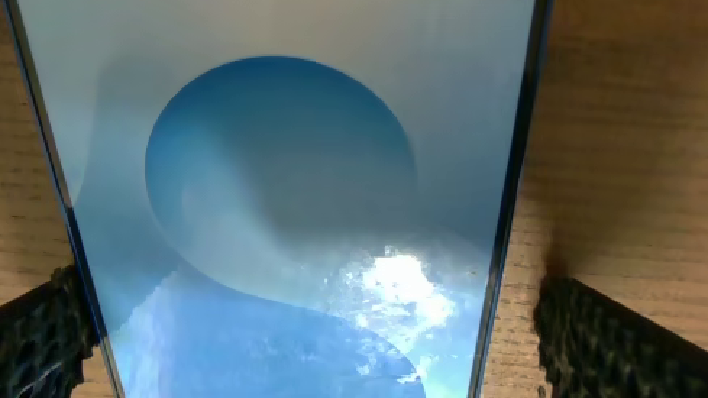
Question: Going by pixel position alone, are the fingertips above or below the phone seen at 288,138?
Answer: below

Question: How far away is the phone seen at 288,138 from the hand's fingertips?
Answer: about 1.6 inches

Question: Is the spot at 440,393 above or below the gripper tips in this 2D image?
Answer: below

